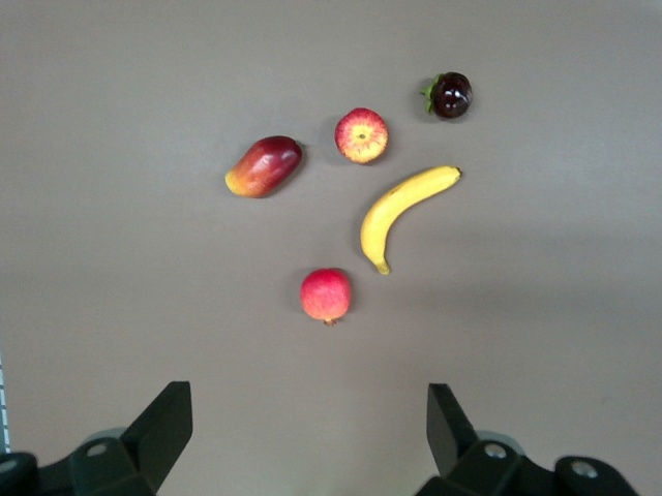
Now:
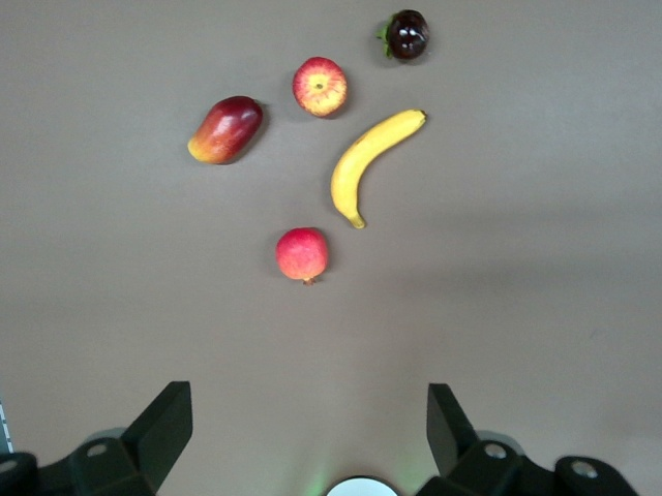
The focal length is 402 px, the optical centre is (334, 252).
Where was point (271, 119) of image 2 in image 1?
[309, 159]
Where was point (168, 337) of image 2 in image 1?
[181, 360]
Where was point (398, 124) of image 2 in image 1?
[434, 179]
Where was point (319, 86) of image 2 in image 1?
[361, 136]
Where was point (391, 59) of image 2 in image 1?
[432, 115]
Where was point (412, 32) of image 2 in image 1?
[456, 94]
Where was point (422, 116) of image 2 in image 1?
[457, 173]
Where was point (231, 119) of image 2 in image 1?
[271, 158]
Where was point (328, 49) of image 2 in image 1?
[372, 98]
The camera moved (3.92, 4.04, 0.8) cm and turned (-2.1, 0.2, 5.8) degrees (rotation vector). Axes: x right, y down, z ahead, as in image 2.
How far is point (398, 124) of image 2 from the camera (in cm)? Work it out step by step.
Same point in image 1: (434, 179)
Lens distortion: small
With the camera's turn undone = (434, 179) rotated by (2.1, -0.2, -5.8) degrees = (425, 154)
Disparity in y = 154 − 124 = 30 px
Pixels from centre = 154 − 252 = -98 px
Depth = (focal length × move down − pixels from centre × move ahead) ÷ disparity = (402 × 4.04 − (-98) × 0.8) ÷ 30 = (1624.08 − (-78.4)) ÷ 30 = 1702.48 ÷ 30 = 56.7 cm
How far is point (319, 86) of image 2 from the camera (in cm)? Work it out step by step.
Same point in image 1: (361, 136)
Lens distortion: small
With the camera's turn undone = (361, 136) rotated by (2.1, -0.2, -5.8) degrees = (347, 118)
Disparity in y = 118 − 86 = 32 px
Pixels from centre = 118 − 252 = -134 px
Depth = (focal length × move down − pixels from centre × move ahead) ÷ disparity = (402 × 4.04 − (-134) × 0.8) ÷ 32 = (1624.08 − (-107.2)) ÷ 32 = 1731.28 ÷ 32 = 54.1 cm
